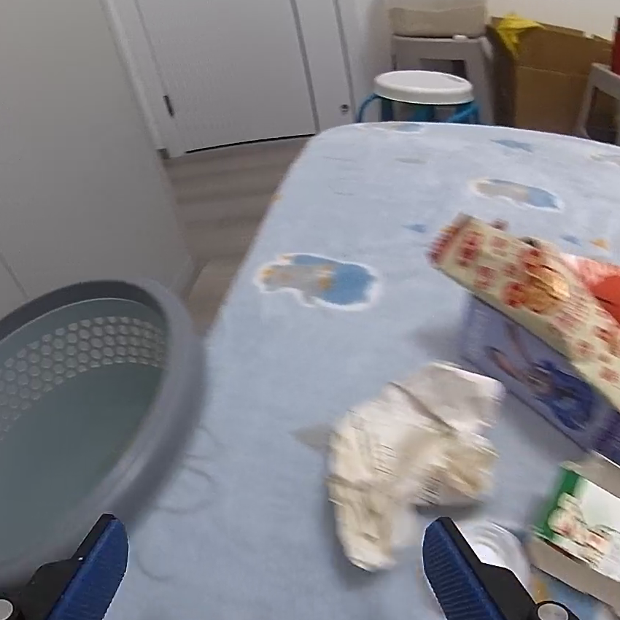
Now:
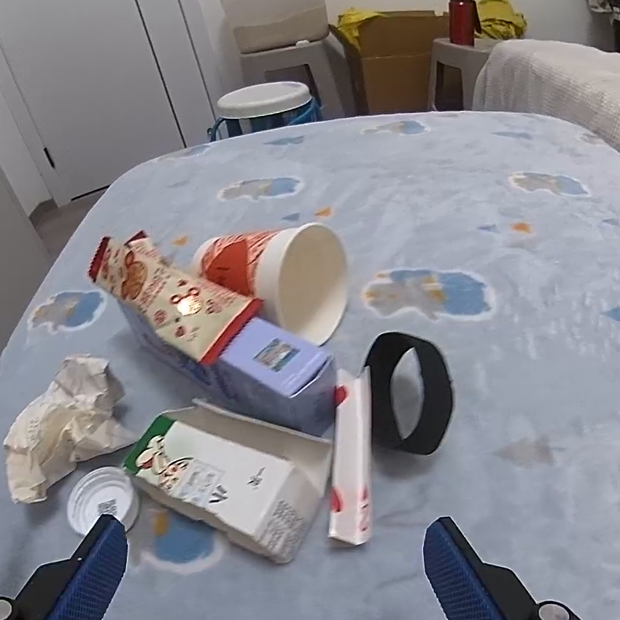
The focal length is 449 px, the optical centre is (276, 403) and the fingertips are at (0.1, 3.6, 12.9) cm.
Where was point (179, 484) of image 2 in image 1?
[604, 558]
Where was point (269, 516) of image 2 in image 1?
out of view
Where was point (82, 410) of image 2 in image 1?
[468, 444]
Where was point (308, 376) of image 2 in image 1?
out of view
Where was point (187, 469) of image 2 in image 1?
[608, 540]
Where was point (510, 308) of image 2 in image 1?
out of view
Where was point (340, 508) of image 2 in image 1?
out of view
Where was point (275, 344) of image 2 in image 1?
out of view
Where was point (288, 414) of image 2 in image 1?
out of view
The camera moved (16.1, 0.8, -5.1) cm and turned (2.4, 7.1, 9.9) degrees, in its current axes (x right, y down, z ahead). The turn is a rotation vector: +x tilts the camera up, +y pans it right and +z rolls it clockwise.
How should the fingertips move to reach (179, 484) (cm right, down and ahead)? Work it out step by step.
Same point in image 1: (604, 558)
Lens distortion: too large to triangulate
Estimated depth ≈ 19.5 cm
Right of the camera = (x - centre x) · depth / focal length = (179 - 276) · 19.5 / 449 = -4.2 cm
Down from the camera = (y - centre y) · depth / focal length = (484 - 403) · 19.5 / 449 = 3.5 cm
Offset = (right, down, depth) - fingertips = (-4.2, 3.5, 19.5) - (0.1, 3.6, 12.9) = (-4.3, -0.1, 6.6) cm
Between the fingers? no
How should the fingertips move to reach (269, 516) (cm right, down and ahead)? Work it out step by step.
Same point in image 1: out of view, so can't triangulate
Estimated depth ≈ 17.7 cm
Right of the camera = (x - centre x) · depth / focal length = (269 - 276) · 17.7 / 449 = -0.3 cm
Down from the camera = (y - centre y) · depth / focal length = (516 - 403) · 17.7 / 449 = 4.5 cm
Offset = (right, down, depth) - fingertips = (-0.3, 4.5, 17.7) - (0.1, 3.6, 12.9) = (-0.4, 0.9, 4.8) cm
Between the fingers? no
